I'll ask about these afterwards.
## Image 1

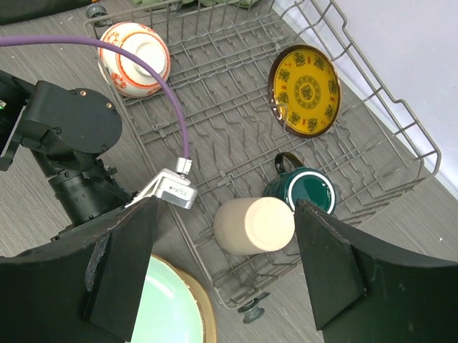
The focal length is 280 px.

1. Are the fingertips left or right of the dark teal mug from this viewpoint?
Left.
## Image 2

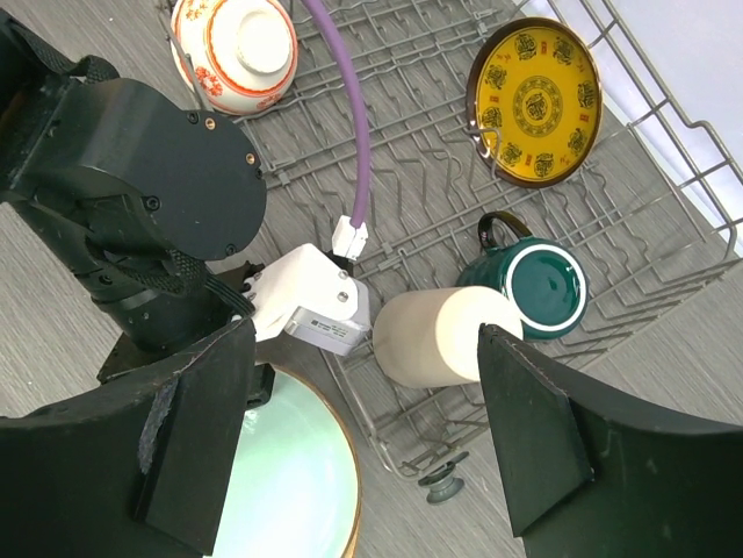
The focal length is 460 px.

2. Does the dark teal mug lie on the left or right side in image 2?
Right.
